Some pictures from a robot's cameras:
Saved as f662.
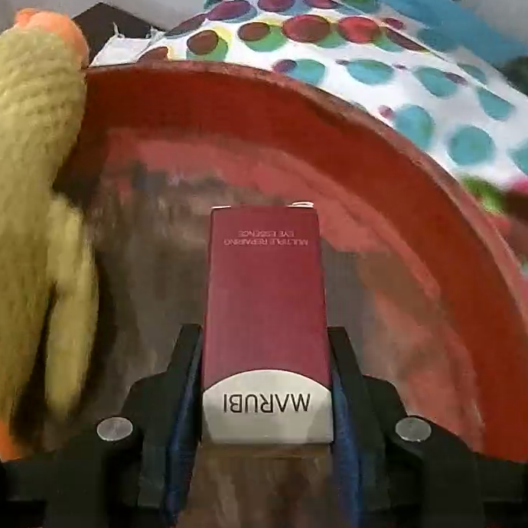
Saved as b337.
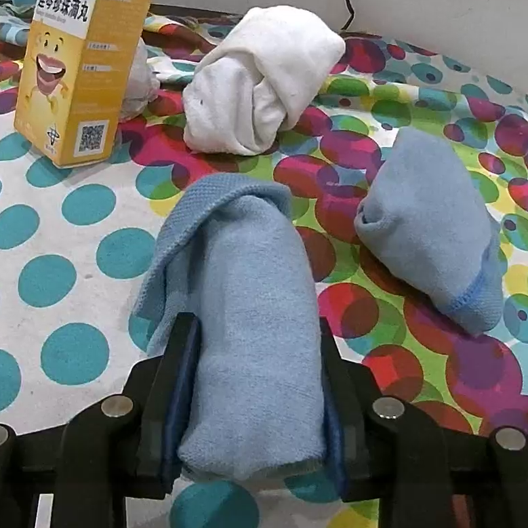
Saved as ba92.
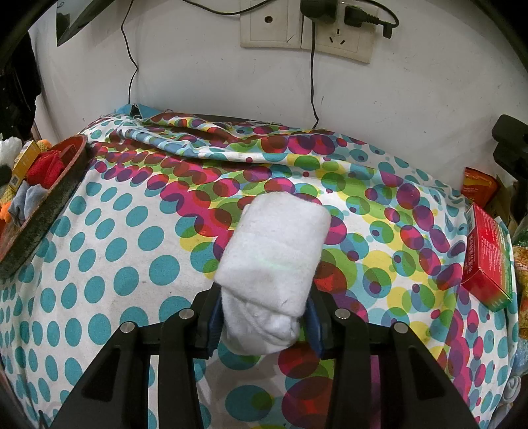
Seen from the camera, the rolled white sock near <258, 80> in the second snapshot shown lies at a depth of 178 mm.
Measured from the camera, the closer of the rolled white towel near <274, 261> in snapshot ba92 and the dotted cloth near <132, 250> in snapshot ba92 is the rolled white towel.
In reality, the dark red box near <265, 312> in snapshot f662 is 28 mm wide.
